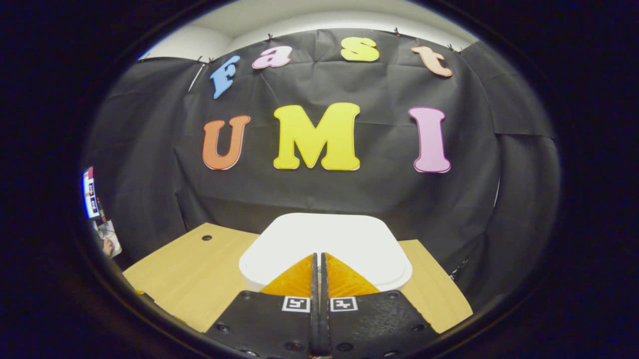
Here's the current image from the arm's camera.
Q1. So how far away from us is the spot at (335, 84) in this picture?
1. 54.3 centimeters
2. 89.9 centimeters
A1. 1.

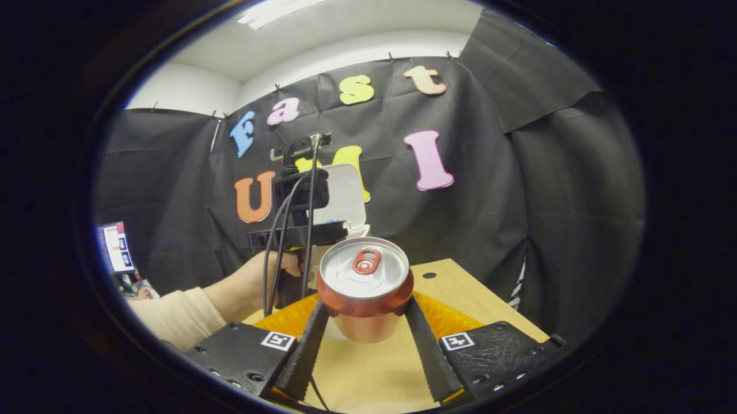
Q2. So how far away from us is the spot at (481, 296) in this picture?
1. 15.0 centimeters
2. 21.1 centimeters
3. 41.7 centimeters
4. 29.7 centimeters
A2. 3.

